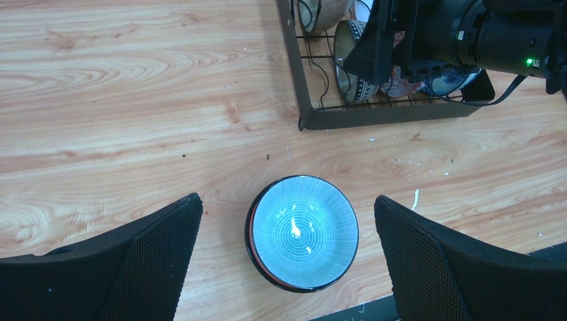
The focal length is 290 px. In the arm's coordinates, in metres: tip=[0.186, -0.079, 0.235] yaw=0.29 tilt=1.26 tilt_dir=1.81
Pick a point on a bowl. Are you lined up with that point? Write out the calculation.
Bowl: at (301, 225)
Going straight down, the gripper lands at: (265, 237)
Offset right in the image ≈ 0.042 m
Offset up in the image ≈ 0.017 m
Image right, in the arm's axes = (cos(yaw), sin(yaw)) = (cos(0.29), sin(0.29)) = (0.958, 0.286)
Image up, in the arm's axes = (-sin(yaw), cos(yaw)) = (-0.286, 0.958)
Move = offset right × image right + offset up × image up = 0.042 × (0.958, 0.286) + 0.017 × (-0.286, 0.958) = (0.035, 0.028) m
New position = tip + move = (0.186, -0.079) + (0.035, 0.028) = (0.221, -0.051) m
Length of the move = √(0.035² + 0.028²) = 0.045 m
Lined up (within 0.02 m)? 0.045 ≥ 0.02, so no
